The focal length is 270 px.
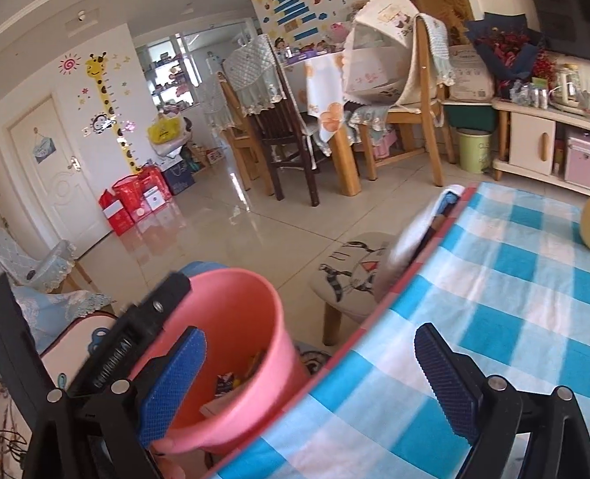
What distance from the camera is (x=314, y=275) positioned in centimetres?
63.7

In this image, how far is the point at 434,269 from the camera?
0.278 metres

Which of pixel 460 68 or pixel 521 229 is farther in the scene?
pixel 460 68

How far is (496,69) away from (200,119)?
3281 mm

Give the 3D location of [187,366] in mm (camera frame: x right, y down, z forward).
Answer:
(-43, 49, 92)

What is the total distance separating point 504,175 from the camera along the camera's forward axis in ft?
3.786

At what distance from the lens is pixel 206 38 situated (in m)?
3.355

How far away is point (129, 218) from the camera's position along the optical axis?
251.7 centimetres

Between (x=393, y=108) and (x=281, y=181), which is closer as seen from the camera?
(x=393, y=108)

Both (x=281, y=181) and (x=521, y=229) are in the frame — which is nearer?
(x=521, y=229)

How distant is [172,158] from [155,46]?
202.3 cm

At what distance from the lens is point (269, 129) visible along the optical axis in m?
1.414

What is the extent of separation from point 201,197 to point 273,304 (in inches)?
93.79

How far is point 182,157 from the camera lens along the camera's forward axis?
9.633ft

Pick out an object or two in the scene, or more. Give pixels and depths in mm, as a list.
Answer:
- tablecloth (509, 315): 199 mm
- small stool (355, 271): 603 mm
- dining table (333, 107): 1202 mm
- TV cabinet (530, 142): 878 mm
- bucket (240, 328): 347 mm

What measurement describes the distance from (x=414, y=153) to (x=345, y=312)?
1.519 m

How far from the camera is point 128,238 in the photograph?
230.9 centimetres

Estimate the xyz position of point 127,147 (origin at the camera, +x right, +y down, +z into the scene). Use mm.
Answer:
(-1939, -1078, 2582)
